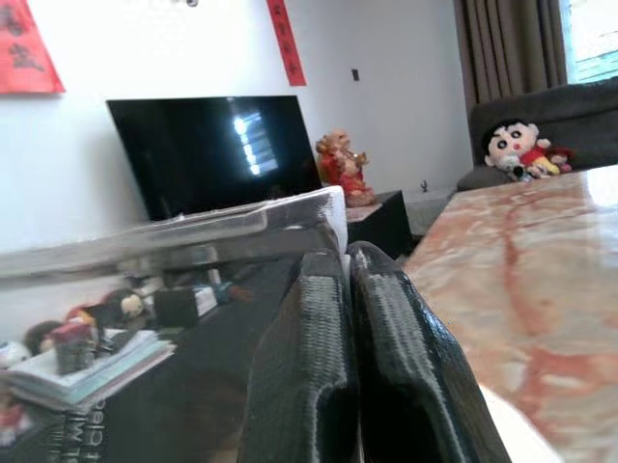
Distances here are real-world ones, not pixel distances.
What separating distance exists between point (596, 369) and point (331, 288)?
317 millimetres

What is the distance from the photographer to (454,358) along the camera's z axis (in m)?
0.061

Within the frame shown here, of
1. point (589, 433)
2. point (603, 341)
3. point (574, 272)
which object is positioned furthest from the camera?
point (574, 272)

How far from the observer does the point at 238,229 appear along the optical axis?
105 millimetres

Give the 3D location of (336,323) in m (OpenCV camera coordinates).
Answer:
(0.004, 0.015, 0.062)

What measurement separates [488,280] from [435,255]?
0.139 meters

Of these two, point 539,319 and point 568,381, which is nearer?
point 568,381

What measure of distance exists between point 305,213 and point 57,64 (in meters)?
1.391

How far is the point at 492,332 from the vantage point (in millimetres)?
370

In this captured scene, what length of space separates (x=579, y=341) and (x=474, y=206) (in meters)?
0.542

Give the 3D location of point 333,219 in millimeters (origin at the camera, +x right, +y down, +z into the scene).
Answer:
(5, -3, 103)

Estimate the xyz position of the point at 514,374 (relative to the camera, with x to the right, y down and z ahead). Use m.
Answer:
(0.158, 0.115, 0.308)

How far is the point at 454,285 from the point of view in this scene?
492 millimetres

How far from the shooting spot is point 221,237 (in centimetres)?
10.7

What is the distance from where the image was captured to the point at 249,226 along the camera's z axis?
0.105 meters

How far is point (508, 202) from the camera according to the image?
0.797m

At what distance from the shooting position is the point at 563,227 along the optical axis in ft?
1.898

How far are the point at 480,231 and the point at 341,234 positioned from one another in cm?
62.2

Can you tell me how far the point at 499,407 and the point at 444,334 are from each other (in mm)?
242

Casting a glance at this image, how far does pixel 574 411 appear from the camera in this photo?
259 mm

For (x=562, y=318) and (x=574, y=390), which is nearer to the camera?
(x=574, y=390)

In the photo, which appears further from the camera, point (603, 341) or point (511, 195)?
point (511, 195)

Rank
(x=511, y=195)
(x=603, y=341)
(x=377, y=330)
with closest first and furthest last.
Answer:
(x=377, y=330) < (x=603, y=341) < (x=511, y=195)
